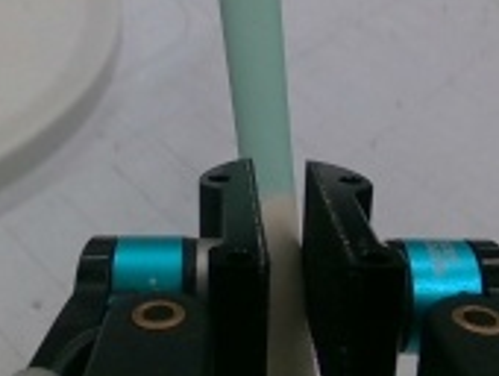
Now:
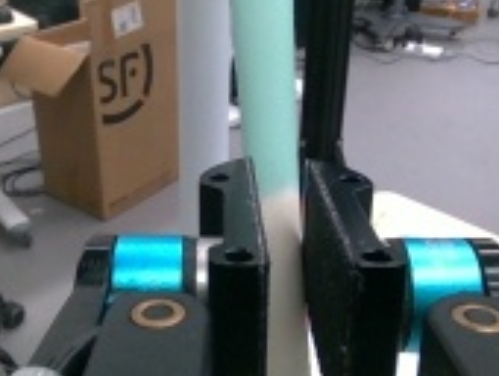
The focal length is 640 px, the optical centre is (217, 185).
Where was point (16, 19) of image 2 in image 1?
out of view
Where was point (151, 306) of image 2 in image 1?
on the gripper
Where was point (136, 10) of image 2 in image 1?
out of view
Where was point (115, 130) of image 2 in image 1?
out of view
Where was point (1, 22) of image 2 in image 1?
out of view
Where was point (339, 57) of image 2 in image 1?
out of view
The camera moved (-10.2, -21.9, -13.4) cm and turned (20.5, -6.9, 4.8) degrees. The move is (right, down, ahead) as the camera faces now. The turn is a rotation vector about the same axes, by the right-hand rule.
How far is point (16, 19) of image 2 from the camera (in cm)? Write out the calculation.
In image 1: out of view, so can't triangulate
Depth: about 159.0 cm
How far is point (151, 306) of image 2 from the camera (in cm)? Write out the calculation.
In image 1: it moves with the camera, so can't triangulate
Depth: about 7.2 cm
